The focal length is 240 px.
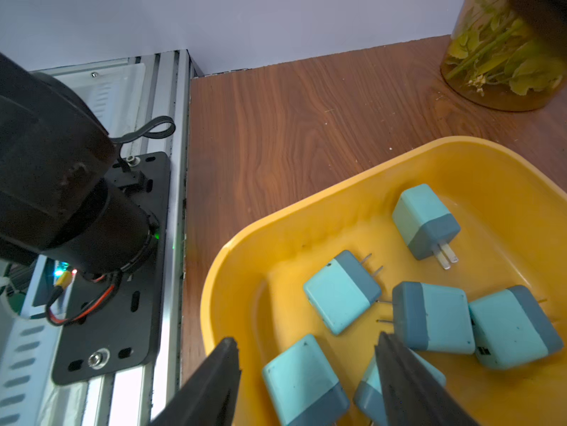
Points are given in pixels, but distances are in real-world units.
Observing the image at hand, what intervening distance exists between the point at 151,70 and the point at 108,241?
323 millimetres

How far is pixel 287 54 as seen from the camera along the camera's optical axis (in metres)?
0.409

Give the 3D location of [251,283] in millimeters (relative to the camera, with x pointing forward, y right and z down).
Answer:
(191, -24, 52)

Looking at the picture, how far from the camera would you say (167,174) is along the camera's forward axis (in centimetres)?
28.5

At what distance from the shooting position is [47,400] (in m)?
0.186

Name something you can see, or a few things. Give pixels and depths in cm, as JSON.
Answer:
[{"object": "yellow box", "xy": [318, 206], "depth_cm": 17.5}]

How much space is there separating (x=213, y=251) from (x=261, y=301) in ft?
0.233

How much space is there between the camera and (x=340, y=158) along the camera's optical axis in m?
0.282

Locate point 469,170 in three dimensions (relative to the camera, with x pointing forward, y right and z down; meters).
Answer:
(0.193, 0.159, -0.034)

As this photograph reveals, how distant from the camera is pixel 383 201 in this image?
21.1 centimetres

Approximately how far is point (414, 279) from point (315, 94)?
0.895ft

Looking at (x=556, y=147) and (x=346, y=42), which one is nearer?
(x=556, y=147)

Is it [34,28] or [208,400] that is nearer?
[208,400]

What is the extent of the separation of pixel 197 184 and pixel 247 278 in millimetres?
143

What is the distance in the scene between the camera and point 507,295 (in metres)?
0.161

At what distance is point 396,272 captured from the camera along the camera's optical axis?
0.207m

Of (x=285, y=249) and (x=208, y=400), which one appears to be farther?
(x=285, y=249)

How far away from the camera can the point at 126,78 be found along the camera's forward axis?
1.316ft
